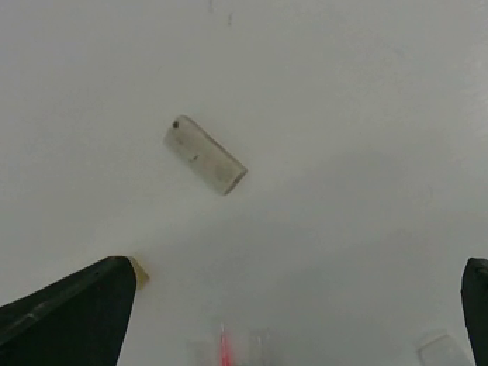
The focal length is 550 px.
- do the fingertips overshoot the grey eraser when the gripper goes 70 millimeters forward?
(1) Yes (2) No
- 2
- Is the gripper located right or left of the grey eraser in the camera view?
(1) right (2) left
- 1
